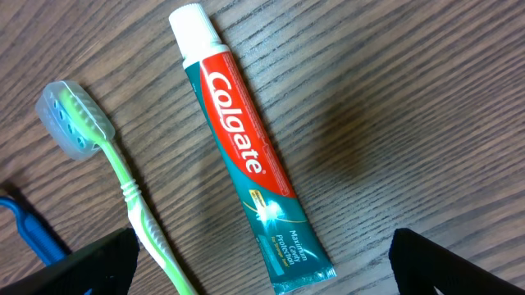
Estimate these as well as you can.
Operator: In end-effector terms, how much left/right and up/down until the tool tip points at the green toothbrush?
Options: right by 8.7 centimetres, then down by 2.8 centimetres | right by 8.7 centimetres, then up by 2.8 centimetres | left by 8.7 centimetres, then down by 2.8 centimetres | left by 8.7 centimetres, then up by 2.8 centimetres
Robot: left by 8.7 centimetres, then up by 2.8 centimetres
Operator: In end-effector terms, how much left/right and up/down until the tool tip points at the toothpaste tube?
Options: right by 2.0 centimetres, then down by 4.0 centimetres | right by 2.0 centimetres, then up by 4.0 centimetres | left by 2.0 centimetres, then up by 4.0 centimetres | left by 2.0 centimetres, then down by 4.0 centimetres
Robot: right by 2.0 centimetres, then down by 4.0 centimetres
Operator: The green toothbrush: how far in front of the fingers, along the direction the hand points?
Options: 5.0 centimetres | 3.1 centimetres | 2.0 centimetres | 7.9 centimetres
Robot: 5.0 centimetres
